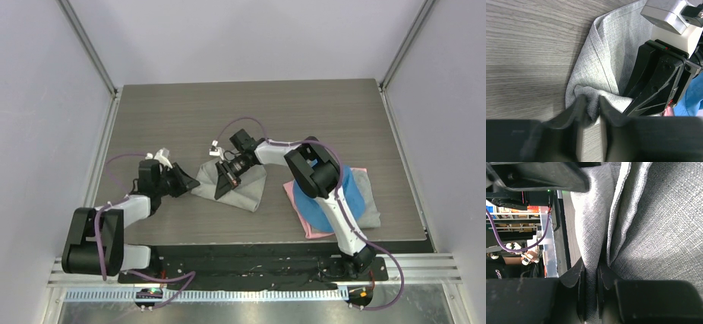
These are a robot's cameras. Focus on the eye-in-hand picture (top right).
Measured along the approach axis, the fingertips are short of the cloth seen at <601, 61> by 0.040 meters.
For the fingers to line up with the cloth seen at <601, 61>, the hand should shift 0.012 meters right.
